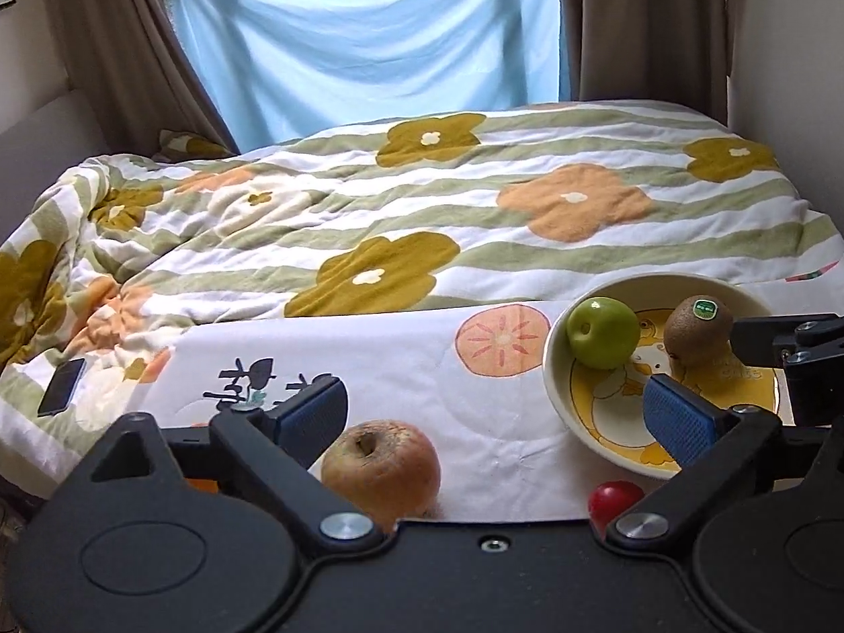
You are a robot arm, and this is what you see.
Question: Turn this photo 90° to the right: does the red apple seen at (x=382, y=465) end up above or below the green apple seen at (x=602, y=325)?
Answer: Above

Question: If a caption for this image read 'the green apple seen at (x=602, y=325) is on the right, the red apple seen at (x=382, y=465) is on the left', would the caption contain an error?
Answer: No

